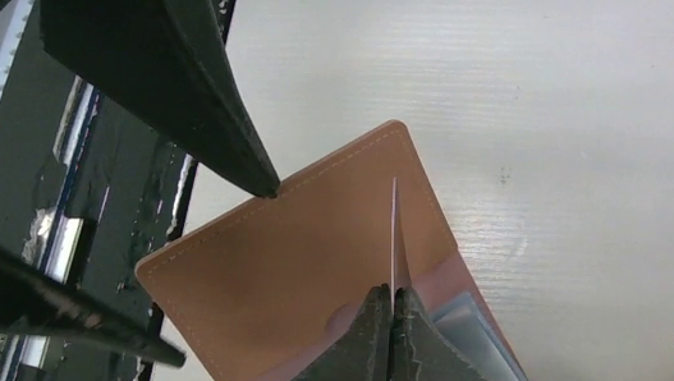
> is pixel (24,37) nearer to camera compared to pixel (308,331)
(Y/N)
N
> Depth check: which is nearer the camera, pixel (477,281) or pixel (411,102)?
Looks like pixel (477,281).
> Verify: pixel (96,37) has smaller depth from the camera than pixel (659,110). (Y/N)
Y
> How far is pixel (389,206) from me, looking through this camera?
Around 19.2 centimeters.
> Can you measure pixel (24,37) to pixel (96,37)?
roughly 21.5 centimeters
